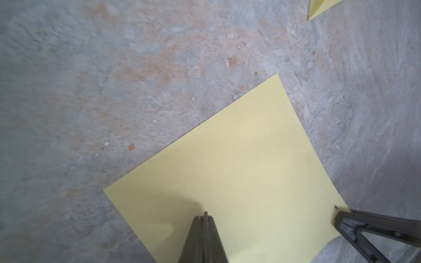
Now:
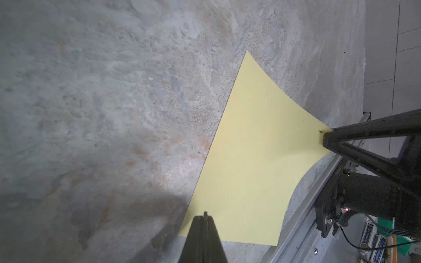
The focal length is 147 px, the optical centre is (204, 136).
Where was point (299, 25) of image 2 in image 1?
[368, 103]
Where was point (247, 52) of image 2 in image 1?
[315, 134]
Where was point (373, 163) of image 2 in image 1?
moved
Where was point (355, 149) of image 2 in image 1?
moved
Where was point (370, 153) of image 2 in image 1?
moved
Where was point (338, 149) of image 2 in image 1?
moved
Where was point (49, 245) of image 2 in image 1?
out of view
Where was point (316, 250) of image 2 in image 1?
out of view
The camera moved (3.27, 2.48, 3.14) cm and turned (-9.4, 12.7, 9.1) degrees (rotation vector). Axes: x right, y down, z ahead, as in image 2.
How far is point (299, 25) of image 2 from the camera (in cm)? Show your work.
Same point in image 1: (368, 103)
Lens distortion: small, but non-square pixels can throw off triangulation
Depth by eye ~ 16.7 cm
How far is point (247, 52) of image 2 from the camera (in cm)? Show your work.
Same point in image 1: (315, 134)
Lens distortion: small, but non-square pixels can throw off triangulation
Depth by eye ~ 12.0 cm
